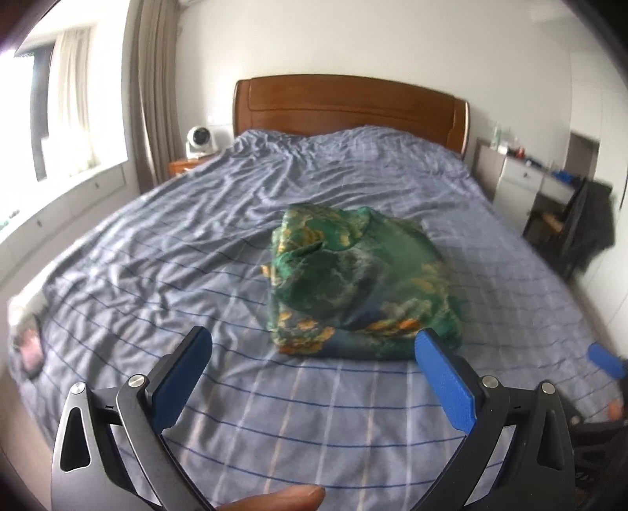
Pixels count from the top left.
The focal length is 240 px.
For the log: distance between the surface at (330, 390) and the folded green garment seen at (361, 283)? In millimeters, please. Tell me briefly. Around 137 mm, point to point.
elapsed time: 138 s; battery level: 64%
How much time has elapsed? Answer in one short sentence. The elapsed time is 138 s.
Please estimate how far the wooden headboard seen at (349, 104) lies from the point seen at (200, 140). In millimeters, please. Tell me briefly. approx 1295 mm
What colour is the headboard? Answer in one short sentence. The headboard is brown.
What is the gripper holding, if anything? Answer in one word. Nothing
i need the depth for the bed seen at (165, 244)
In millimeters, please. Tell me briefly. Estimated at 519 mm.
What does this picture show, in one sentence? A gripper with open jaws is in front of a bed in a bright bedroom, with a bundle of patterned fabric lying on the bedding.
